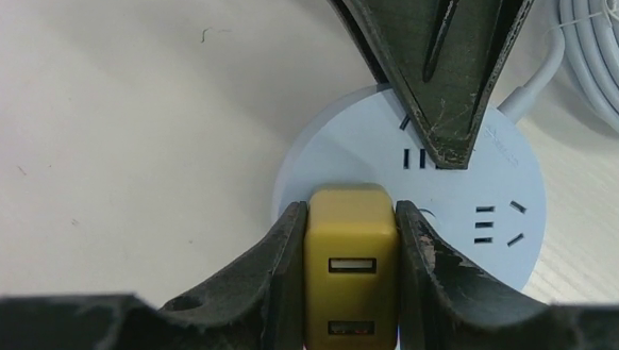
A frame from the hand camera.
1. camera to the spot at (444, 21) distance pls
14.1 centimeters
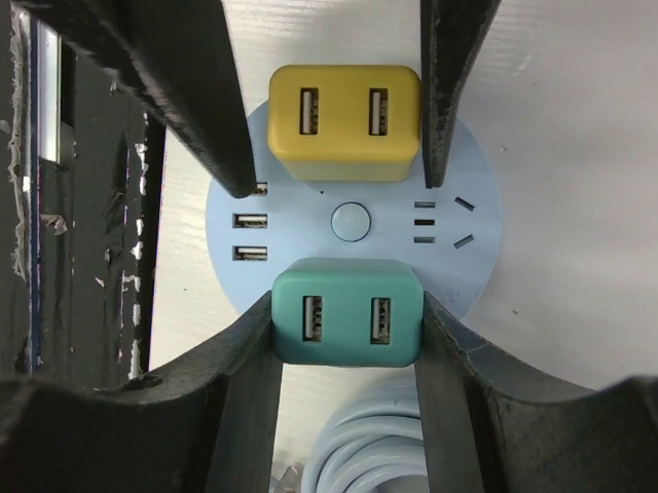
2. camera to the spot at (291, 384) distance pls
22.1 centimeters
